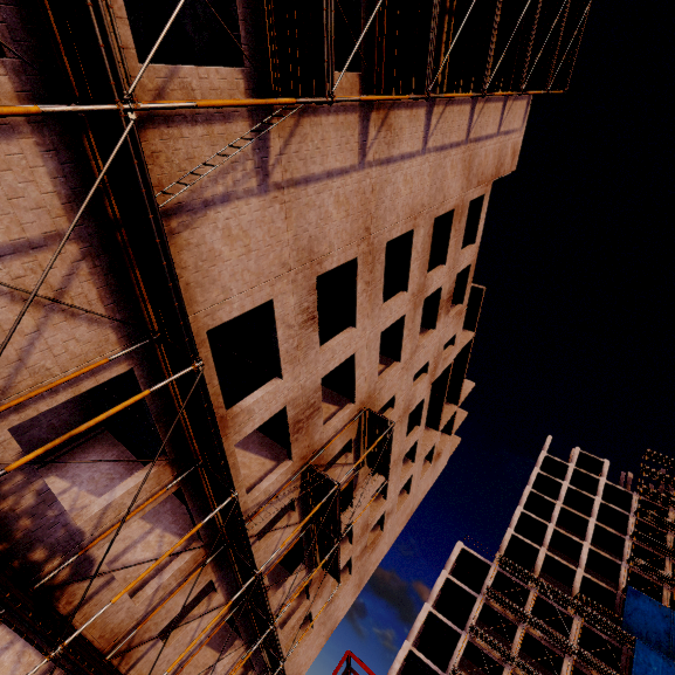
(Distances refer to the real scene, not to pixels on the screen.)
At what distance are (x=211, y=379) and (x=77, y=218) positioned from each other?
5529 mm

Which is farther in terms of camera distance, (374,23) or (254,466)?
(254,466)

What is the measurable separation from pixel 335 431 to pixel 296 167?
10584 mm

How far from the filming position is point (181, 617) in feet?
44.5

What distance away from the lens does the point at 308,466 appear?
577 inches

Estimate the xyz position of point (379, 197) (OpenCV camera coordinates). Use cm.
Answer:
(144, -476, 1293)

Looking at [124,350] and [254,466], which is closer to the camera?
[124,350]

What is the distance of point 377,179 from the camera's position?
12.5m

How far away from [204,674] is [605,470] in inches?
2311

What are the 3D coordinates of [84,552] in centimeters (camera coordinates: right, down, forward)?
(-569, 486, 827)

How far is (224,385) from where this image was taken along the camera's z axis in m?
16.2

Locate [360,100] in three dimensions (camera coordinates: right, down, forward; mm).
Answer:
(494, -4993, 8081)

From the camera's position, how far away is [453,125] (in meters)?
15.4

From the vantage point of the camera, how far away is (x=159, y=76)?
21.5ft

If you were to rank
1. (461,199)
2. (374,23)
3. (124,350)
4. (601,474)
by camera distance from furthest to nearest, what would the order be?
1. (601,474)
2. (461,199)
3. (374,23)
4. (124,350)

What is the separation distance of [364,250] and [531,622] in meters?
40.8

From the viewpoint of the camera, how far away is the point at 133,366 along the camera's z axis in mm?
7814

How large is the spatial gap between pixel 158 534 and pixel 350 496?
1103 centimetres

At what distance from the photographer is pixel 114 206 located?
6.60 meters

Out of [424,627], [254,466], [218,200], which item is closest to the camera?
[218,200]

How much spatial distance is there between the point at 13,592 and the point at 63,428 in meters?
10.4

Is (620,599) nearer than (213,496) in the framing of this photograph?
No

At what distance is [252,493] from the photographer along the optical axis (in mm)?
13013
